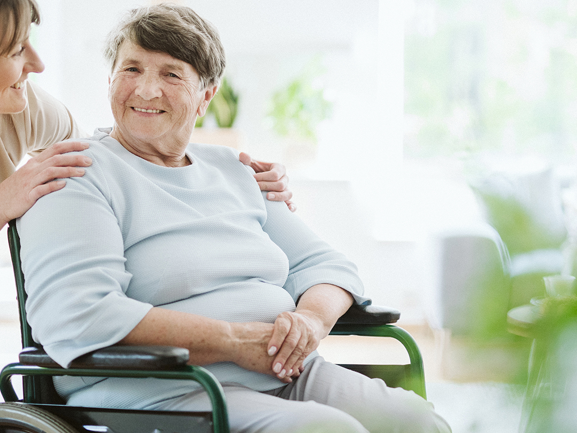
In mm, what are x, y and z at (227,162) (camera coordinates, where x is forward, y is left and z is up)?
(1671, 138, 124)

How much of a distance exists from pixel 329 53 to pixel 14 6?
325 centimetres

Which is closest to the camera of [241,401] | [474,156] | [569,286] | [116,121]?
[569,286]

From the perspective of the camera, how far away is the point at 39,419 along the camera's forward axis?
45.2 inches

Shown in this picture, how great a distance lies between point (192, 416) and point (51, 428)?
21 cm

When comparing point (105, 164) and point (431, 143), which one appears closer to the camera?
point (105, 164)

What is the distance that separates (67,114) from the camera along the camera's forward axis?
1.76 m

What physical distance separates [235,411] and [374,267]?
3218 millimetres

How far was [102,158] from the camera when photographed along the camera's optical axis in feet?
4.69

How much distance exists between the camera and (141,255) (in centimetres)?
138

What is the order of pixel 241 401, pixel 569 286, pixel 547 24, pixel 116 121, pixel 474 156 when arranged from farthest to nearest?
pixel 547 24
pixel 116 121
pixel 241 401
pixel 474 156
pixel 569 286

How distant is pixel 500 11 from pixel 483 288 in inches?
193

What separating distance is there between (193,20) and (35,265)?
602mm

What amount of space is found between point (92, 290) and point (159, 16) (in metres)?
0.60

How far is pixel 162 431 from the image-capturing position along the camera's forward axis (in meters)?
1.16

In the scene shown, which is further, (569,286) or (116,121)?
(116,121)

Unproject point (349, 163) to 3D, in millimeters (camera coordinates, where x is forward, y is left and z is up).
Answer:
(4525, -389, 333)

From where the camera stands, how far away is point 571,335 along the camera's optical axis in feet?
0.83

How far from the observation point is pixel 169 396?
4.16 ft

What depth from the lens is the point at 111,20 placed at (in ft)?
14.9

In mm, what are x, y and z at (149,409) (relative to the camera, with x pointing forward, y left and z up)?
(1165, 218, -306)

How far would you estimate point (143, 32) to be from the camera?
1482 mm
